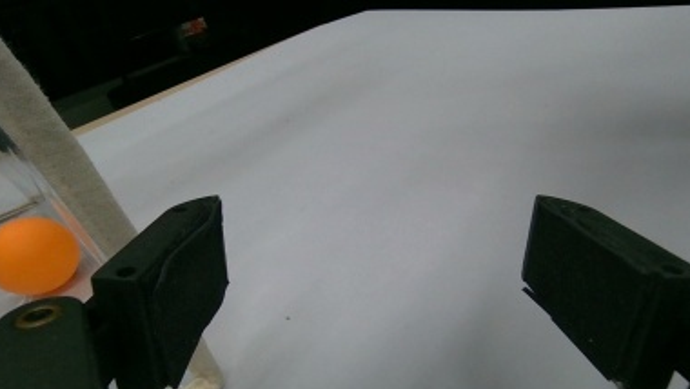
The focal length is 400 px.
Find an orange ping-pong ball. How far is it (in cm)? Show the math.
Pixel: (31, 251)
Edge pixels: (29, 217), (29, 293)
Size in pixels = 293 - 217 = 76 px
Real size ≈ 3.9 cm
Distance from the camera = focal length * real size / size in pixels = 400 * 3.9 / 76 = 20.5 cm
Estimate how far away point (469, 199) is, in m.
0.227
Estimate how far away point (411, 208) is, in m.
0.228
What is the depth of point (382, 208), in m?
0.231
